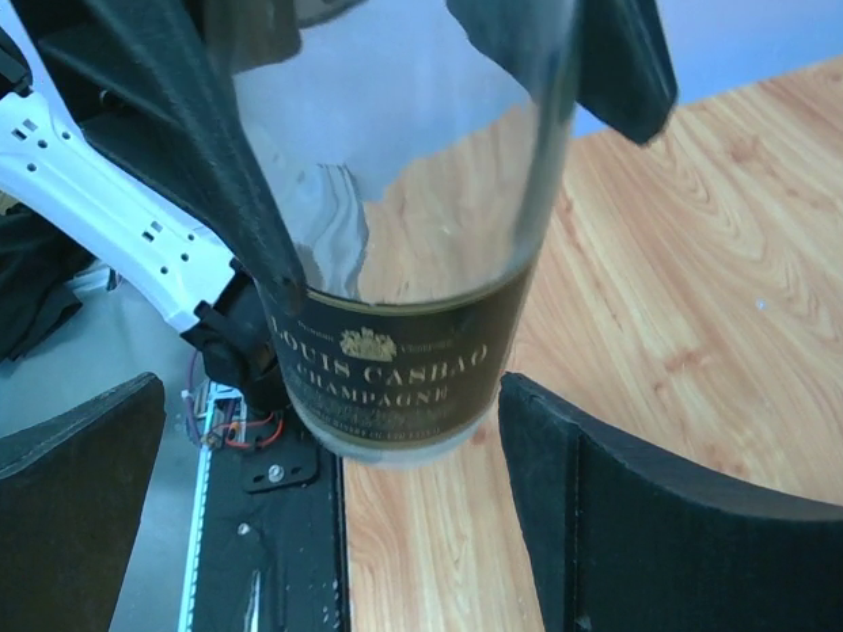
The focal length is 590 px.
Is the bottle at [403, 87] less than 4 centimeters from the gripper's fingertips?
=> no
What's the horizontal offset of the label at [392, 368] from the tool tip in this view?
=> right: 1.6 centimeters
